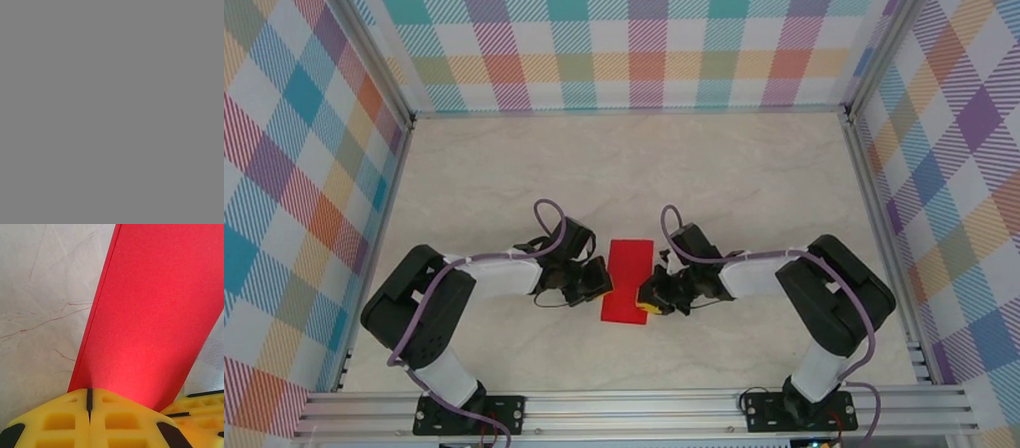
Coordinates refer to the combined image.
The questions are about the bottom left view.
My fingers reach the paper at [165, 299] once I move 3.6 centimeters to the right, 3.8 centimeters up and 2.6 centimeters forward.
